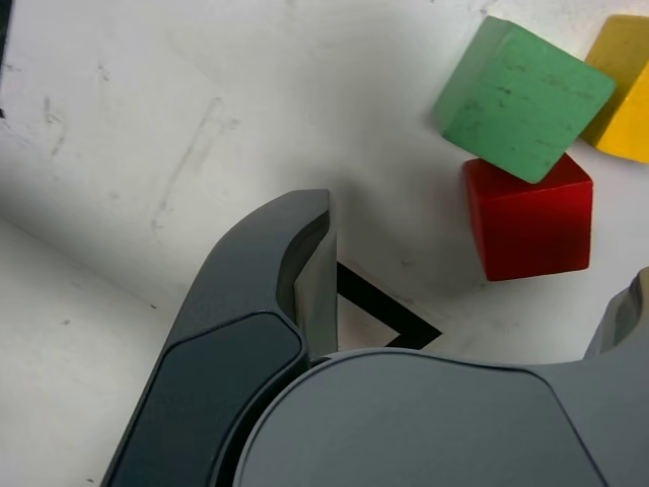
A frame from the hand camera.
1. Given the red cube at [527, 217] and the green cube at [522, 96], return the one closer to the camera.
green cube
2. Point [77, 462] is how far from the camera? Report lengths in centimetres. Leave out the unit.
40.6
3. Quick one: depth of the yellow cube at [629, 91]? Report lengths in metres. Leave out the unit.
0.126
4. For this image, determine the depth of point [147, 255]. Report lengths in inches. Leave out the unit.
9.4
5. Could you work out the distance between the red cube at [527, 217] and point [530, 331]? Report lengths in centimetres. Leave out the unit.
11.0
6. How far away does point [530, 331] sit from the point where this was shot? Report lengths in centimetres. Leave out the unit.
22.8
